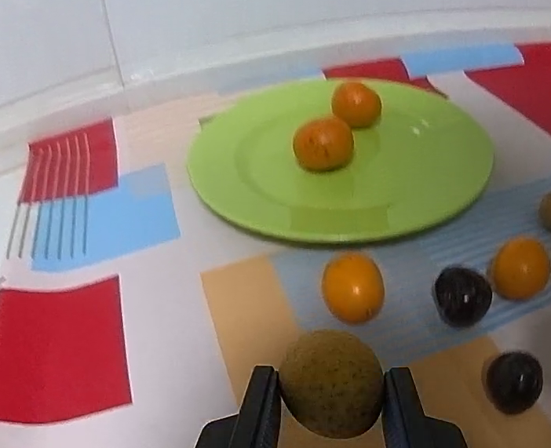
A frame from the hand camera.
How far does point (49,93) lie from the point of view of this shot in inches? No need to be exact. Tell me briefly.
Somewhere near 16 in.
If I'm looking through this camera, how far away is the patterned mat at (58,347) in inches? No need to be exact. Tell me briefly.
Roughly 10 in.
Of point (112,109) and the speckled brownish-yellow fruit at (333,384), which lies nearer to the camera? Tell me briefly.
It looks like the speckled brownish-yellow fruit at (333,384) is nearer.
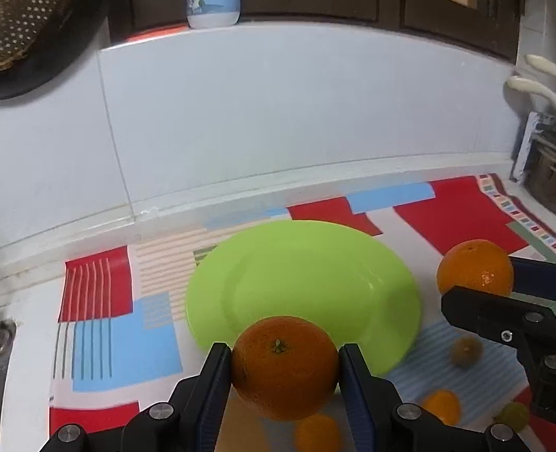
How far does point (214,407) lie from the point of view of this shot in inches? No need to be exact. Tell me briefly.
Somewhere near 3 in.
If I'm looking through this camera, how far away is point (57,62) in inches? No need to be exact. Tell me briefly.
Roughly 9 in.
Of point (165,385) and point (288,63), which lies nearer to the camera? Tell me briefly.
It looks like point (165,385) is nearer.
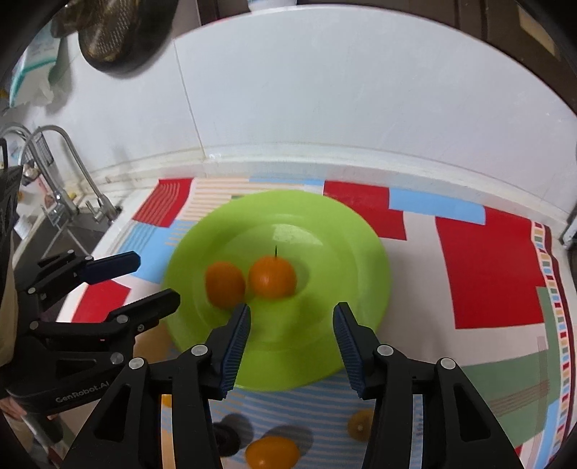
How far does the metal tap at (107,207) lie from the point of view of this shot in inches? No need to be exact. Tell me briefly.
Somewhere near 12 in.
If I'm looking through this camera, how far away is point (435,122) in inches? No need to be exact. Tell me briefly.
Roughly 8 in.
Of the smaller yellowish-brown round fruit at (361,424) and point (187,131), which lies nearer to the camera? Tell me briefly.
It looks like the smaller yellowish-brown round fruit at (361,424) is nearer.
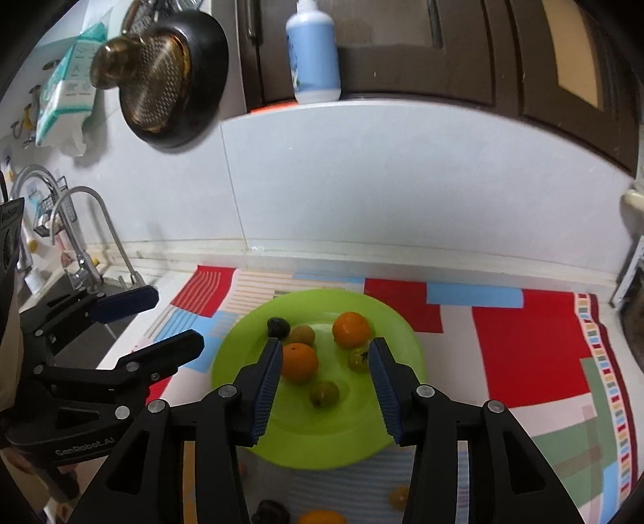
How far does the small brown fruit at (302,334) lie from the point of view of this shot in inches? No need to be exact. Tell me briefly.
Somewhere near 10 in.
If I'm looking through this camera, how far away is the dark plum at (278,326) in inches? No need to be exact. Tell me briefly.
Roughly 11 in.
Of point (184,179) and the green plate at (314,427), which lies nearer to the camera? Tell me briefly.
It looks like the green plate at (314,427) is nearer.
